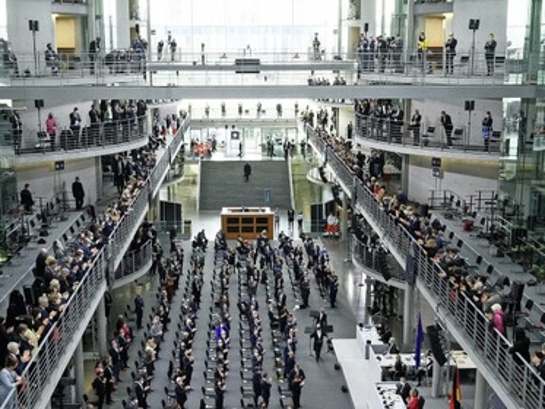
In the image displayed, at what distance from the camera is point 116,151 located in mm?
21089

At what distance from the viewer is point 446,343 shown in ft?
54.7

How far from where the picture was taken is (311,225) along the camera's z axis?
33.6 meters

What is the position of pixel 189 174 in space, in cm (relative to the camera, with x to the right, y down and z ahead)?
(-454, -163, 4455)

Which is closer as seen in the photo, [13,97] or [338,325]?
[13,97]

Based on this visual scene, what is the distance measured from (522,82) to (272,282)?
11.0m

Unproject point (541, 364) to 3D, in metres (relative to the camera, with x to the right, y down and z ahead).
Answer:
(2.83, 1.68, 8.49)

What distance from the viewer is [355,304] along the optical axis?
23302 millimetres

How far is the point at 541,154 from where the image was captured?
49.0 ft

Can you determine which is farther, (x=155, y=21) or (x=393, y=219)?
(x=155, y=21)

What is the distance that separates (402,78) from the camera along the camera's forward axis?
2031 centimetres

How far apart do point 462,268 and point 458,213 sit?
5808 millimetres

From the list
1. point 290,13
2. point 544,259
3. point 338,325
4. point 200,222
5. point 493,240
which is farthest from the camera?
point 290,13

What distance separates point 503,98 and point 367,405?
24.1 ft

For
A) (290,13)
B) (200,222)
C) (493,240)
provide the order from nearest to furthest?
(493,240) < (200,222) < (290,13)

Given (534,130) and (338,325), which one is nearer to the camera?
(534,130)

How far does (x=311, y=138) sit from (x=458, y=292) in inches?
939

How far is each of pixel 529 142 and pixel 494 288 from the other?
12.1 ft

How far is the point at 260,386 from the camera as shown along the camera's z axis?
15215 mm

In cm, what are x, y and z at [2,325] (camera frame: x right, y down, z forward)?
(-301, 135, 917)

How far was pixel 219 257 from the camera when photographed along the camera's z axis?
1078 inches

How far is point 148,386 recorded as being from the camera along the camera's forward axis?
15.8 m

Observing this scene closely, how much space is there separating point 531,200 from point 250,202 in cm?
2346
